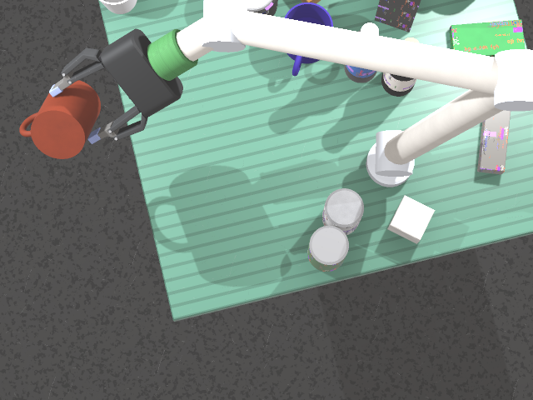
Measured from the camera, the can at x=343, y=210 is 2.3 m away.
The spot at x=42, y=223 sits 3.1 m from the camera.
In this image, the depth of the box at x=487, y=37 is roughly 2.5 m.
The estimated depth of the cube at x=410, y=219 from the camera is 2.4 m.
